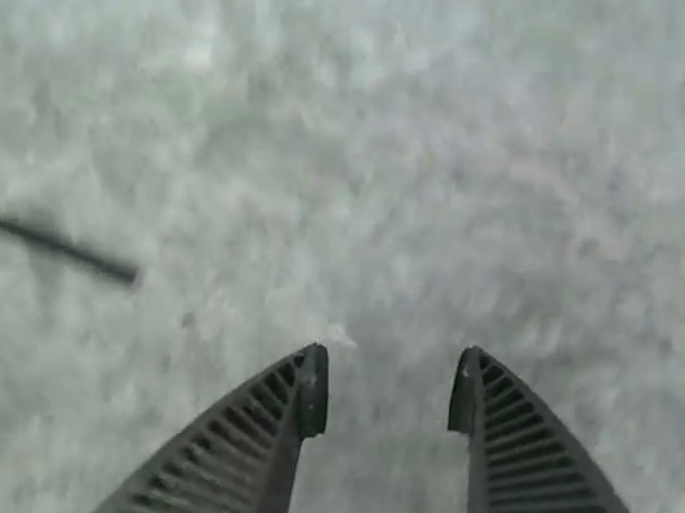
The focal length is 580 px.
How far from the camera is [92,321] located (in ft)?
0.474

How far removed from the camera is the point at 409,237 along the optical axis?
162 millimetres

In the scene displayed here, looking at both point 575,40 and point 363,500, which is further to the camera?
point 575,40

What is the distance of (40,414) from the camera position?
5.41 inches

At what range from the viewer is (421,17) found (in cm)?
18.5

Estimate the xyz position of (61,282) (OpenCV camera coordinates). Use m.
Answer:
(-0.068, 0.006, 0.146)

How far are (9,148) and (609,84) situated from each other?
0.178 m

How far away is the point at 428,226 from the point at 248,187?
5.1 cm

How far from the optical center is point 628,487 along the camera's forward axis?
15.1 cm

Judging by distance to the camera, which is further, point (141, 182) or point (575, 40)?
point (575, 40)

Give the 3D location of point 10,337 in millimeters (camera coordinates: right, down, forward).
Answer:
(-77, 19, 141)

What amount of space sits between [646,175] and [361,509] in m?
0.133

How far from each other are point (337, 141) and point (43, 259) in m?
0.081

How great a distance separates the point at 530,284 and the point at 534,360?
22 millimetres

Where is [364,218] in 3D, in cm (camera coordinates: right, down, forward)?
(0.6, -1.1, 16.2)

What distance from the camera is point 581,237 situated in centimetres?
17.0

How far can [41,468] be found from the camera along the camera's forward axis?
13.5 centimetres

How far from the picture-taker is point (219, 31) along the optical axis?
17.2 cm

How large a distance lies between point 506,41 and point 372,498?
0.144 metres

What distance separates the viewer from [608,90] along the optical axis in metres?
0.188

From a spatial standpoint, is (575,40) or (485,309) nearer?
(485,309)
